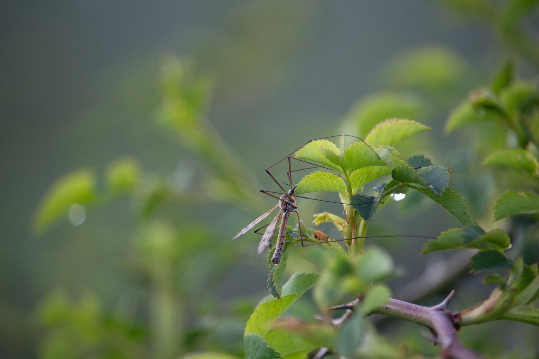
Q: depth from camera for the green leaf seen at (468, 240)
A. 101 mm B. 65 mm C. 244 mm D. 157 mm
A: D.
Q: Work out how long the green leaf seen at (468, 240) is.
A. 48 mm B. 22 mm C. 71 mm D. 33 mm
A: B.
